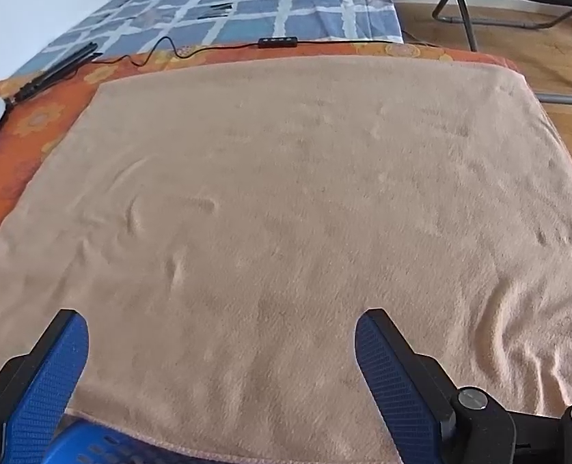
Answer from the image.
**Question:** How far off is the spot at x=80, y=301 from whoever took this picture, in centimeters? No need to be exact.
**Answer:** Around 33cm.

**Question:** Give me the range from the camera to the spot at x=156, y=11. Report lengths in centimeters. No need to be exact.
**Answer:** Around 96cm.

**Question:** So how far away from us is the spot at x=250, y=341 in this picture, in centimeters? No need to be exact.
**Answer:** Around 30cm.

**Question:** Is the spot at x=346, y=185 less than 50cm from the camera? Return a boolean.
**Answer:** True

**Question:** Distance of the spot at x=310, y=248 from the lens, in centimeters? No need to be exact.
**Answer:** Around 35cm.

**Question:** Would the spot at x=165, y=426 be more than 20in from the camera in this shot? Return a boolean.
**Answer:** False

